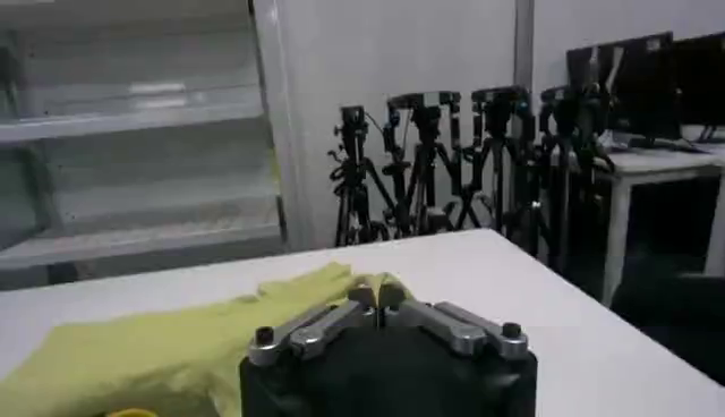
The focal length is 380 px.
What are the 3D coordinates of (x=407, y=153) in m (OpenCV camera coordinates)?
(0.170, -0.263, 1.591)

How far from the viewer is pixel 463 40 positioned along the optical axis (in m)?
1.683

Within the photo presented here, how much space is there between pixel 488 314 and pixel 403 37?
1.472 m

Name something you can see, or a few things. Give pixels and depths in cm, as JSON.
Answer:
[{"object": "T-shirt", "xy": [147, 339], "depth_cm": 46.4}]

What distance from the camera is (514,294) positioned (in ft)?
1.713

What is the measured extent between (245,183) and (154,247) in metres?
0.457

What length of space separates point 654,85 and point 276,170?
1.355m

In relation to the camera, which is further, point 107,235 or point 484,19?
point 484,19

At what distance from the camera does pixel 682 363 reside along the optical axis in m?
0.365

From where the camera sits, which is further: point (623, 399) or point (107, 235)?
point (107, 235)

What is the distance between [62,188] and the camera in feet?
4.661

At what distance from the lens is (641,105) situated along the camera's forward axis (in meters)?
1.405

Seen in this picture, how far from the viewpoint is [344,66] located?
162.6cm

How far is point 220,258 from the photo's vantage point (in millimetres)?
1524

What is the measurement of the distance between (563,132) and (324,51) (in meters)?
1.011

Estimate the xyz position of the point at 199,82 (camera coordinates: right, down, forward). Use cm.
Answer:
(-64.2, -51.3, 143.2)

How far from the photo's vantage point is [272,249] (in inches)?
60.52

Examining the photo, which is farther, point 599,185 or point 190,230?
point 599,185
